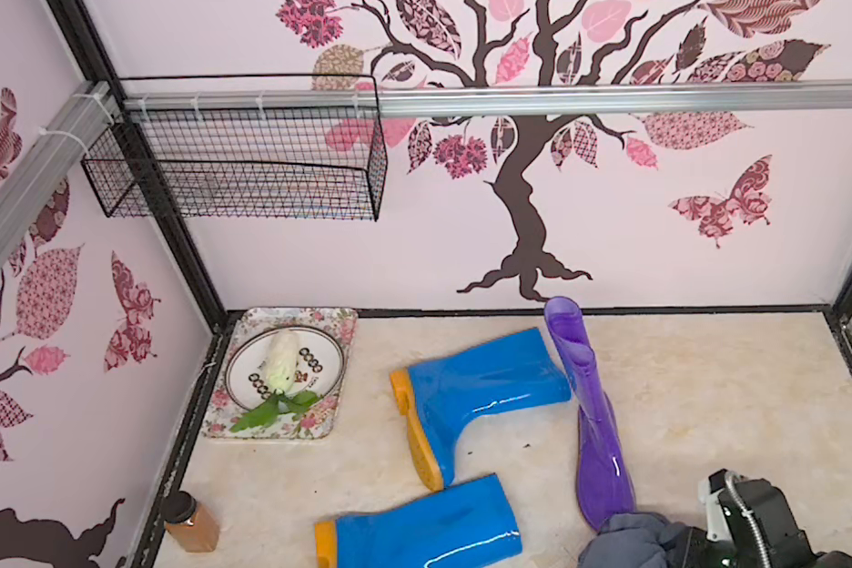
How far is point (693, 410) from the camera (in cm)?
109.3
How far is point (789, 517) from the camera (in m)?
0.668
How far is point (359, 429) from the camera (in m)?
1.069
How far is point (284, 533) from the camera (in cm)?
95.2
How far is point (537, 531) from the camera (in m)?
0.958
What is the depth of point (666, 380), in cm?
113.1
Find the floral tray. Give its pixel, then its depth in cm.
(228, 411), 108.6 cm
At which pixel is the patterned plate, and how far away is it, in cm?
(319, 363), 114.2 cm
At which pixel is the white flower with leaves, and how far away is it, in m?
(281, 352), 1.108 m
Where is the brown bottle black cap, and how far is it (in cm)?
(193, 526), 87.6 cm
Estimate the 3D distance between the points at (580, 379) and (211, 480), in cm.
59.4
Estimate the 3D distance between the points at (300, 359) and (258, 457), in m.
0.192
